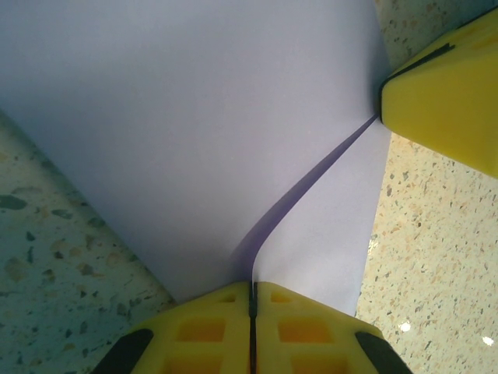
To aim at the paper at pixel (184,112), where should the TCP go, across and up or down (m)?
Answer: Left 0.017 m, then up 0.055 m
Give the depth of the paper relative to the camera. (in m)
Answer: 0.074 m
